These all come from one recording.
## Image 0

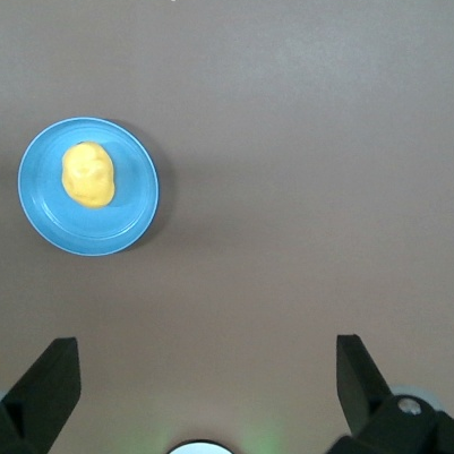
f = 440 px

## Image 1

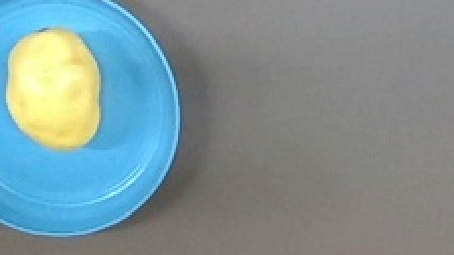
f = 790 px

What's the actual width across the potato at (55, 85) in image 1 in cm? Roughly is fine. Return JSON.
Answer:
{"value_cm": 7}
